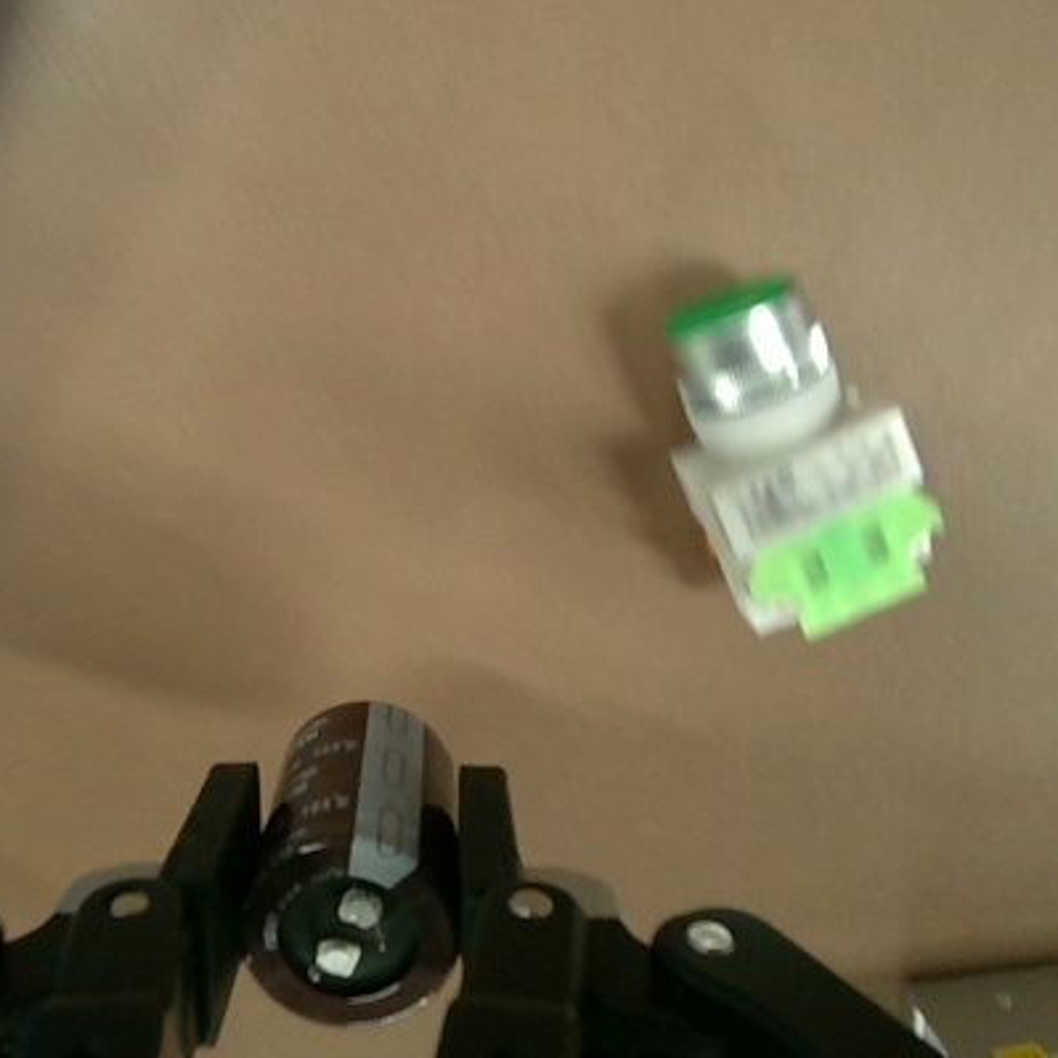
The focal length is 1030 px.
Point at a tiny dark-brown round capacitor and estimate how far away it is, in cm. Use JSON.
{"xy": [353, 900], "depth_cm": 13.7}
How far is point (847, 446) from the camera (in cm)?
18.0
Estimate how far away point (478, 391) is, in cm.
20.6
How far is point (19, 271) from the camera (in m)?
0.20
